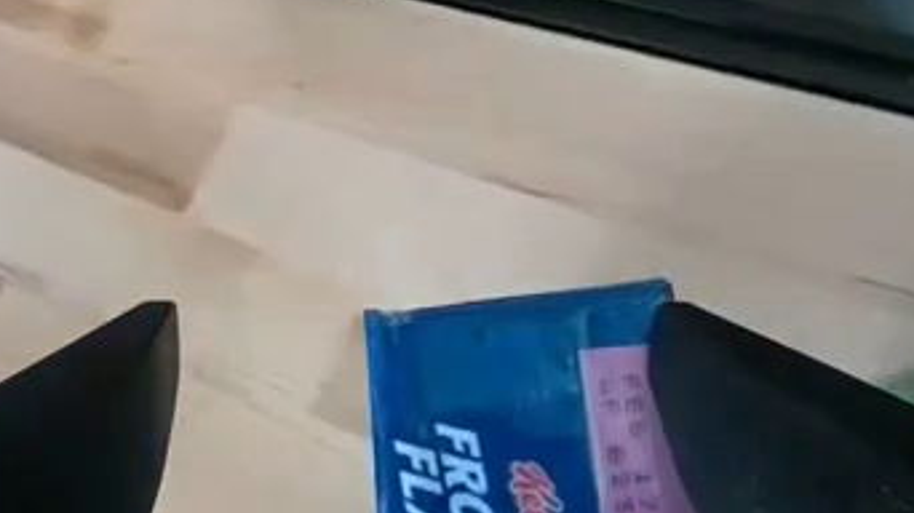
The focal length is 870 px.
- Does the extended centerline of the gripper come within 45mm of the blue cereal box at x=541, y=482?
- Yes
